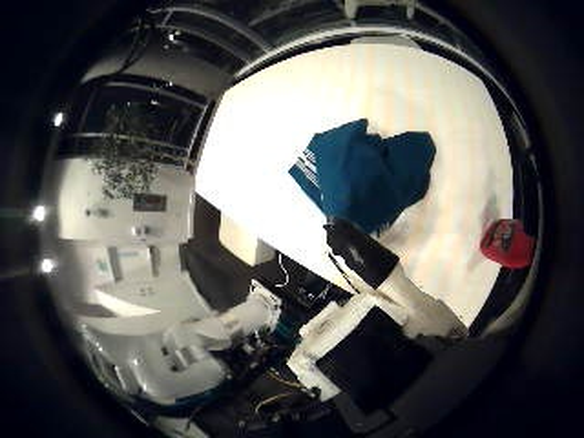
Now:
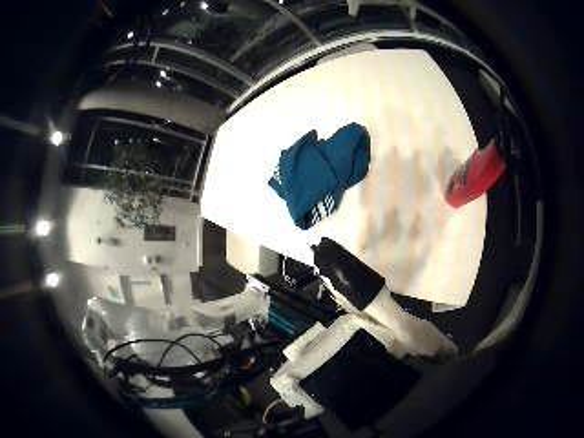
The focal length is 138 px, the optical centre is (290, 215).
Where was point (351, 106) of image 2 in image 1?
[411, 106]
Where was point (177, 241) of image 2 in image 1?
[168, 212]
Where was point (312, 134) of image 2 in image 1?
[362, 124]
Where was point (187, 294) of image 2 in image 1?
[175, 265]
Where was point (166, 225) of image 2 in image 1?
[157, 194]
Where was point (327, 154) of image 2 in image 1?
[390, 162]
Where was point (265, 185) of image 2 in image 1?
[283, 173]
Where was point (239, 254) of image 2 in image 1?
[235, 239]
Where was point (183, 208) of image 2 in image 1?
[175, 177]
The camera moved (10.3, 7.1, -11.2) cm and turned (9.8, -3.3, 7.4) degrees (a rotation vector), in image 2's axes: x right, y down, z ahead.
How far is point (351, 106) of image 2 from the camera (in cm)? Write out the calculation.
In image 1: (411, 106)
Lens distortion: too large to triangulate
Depth by eye: about 37.4 cm
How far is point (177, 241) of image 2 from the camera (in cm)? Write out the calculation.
In image 1: (168, 212)
Lens distortion: too large to triangulate
Depth by eye: about 256.9 cm
